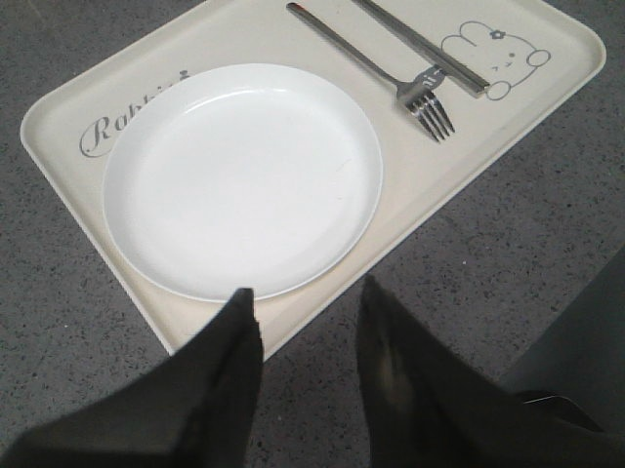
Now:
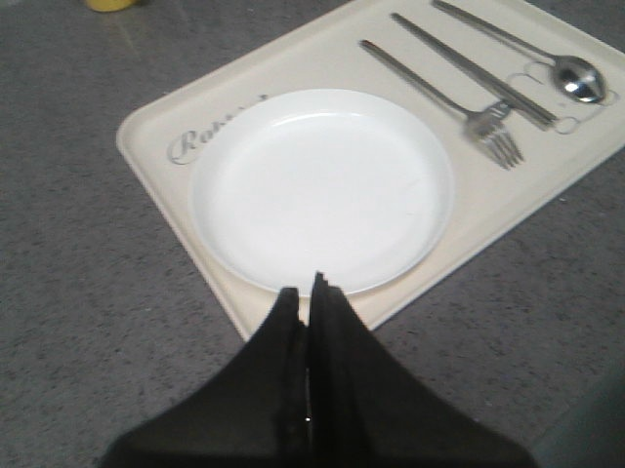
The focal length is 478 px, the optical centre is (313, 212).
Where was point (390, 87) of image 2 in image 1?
[317, 56]
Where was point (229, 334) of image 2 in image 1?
[154, 346]
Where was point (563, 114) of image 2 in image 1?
[496, 78]
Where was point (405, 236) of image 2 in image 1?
[335, 223]
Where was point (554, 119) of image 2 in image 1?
[486, 84]
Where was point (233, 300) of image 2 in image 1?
[157, 307]
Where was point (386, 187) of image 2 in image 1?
[314, 171]
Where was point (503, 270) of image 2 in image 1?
[434, 252]
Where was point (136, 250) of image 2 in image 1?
[49, 258]
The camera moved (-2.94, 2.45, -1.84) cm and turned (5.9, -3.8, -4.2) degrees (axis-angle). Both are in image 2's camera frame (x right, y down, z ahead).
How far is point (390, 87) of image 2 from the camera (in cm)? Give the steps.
Match in image 1: (317, 56)
Lens distortion: small
Corrected for the turn = (317, 56) rotated by (-5.9, 3.8, 4.2) degrees = (358, 110)
Disparity in x = 358 - 390 = -32 px
Pixels from centre = 358 - 313 = 45 px
Depth = (focal length * move right - pixels from centre * move ahead) / disparity = (478 * (-2.94) - 45 * (-1.84)) / (-32) = (-1405.32 - (-82.8)) / (-32) = -1322.52 / (-32) = 41.3 cm
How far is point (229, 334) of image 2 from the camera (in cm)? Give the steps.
Match in image 1: (154, 346)
Lens distortion: small
Corrected for the turn = (154, 346) rotated by (-5.9, 3.8, 4.2) degrees = (173, 386)
Disparity in x = 173 - 229 = -56 px
Pixels from centre = 173 - 313 = -140 px
Depth = (focal length * move right - pixels from centre * move ahead) / disparity = (478 * (-2.94) - (-140) * (-1.84)) / (-56) = (-1405.32 - 257.6) / (-56) = -1662.92 / (-56) = 29.7 cm
